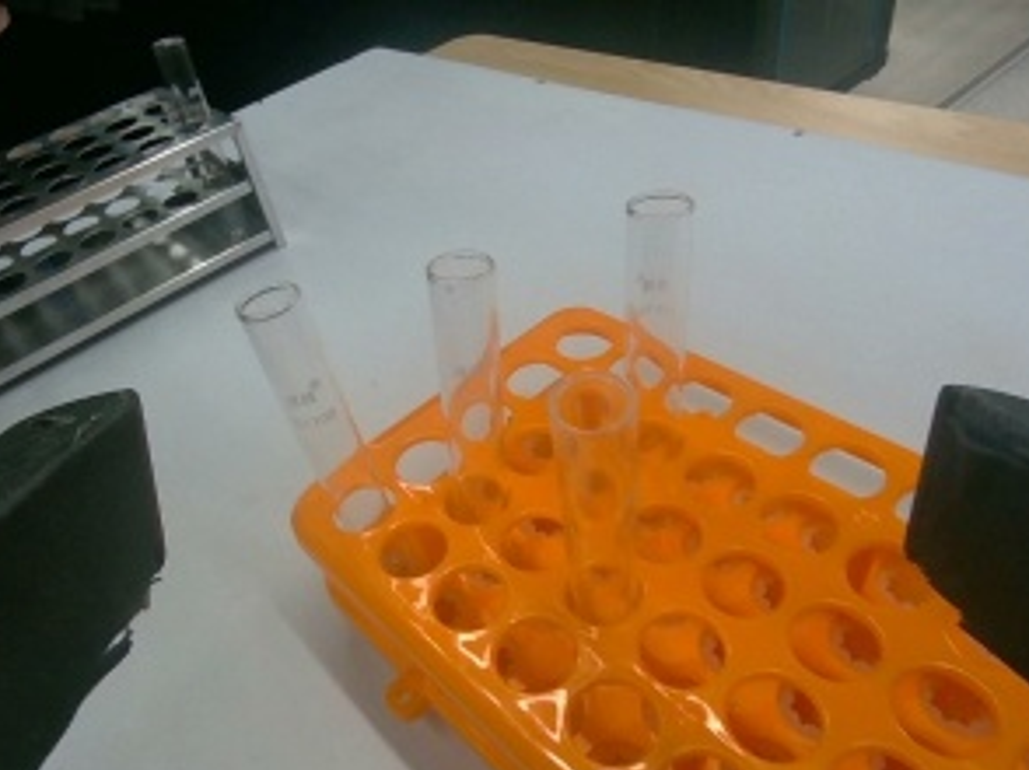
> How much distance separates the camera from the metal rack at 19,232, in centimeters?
34.1cm
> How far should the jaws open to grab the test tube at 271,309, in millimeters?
13mm
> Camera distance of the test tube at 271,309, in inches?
6.6in
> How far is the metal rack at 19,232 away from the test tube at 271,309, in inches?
9.6in
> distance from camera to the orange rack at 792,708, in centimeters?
15.6cm
